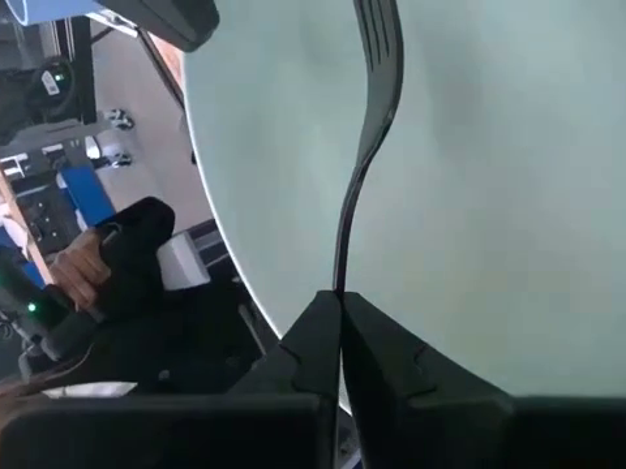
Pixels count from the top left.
How far back from the lens is the point at column 184, row 44 (meters)? Tell me briefly. The point at column 184, row 44 appears at a camera distance of 0.118 metres.
How far back from the lens is the point at column 561, row 420 (meters)? Tell me briefly. The point at column 561, row 420 appears at a camera distance of 0.035 metres.
How far back from the lens is the point at column 296, row 289 (meters)? Tell me briefly. The point at column 296, row 289 appears at a camera distance of 0.169 metres.
How far back from the lens is the point at column 325, row 20 (meters)? Tell me briefly. The point at column 325, row 20 appears at a camera distance of 0.142 metres.
How far back from the lens is the point at column 65, row 81 (meters)? Tell me briefly. The point at column 65, row 81 appears at a camera distance of 0.532 metres.
How far back from the lens is the point at column 500, row 399 (meters)? Tell me briefly. The point at column 500, row 399 appears at a camera distance of 0.037 metres.
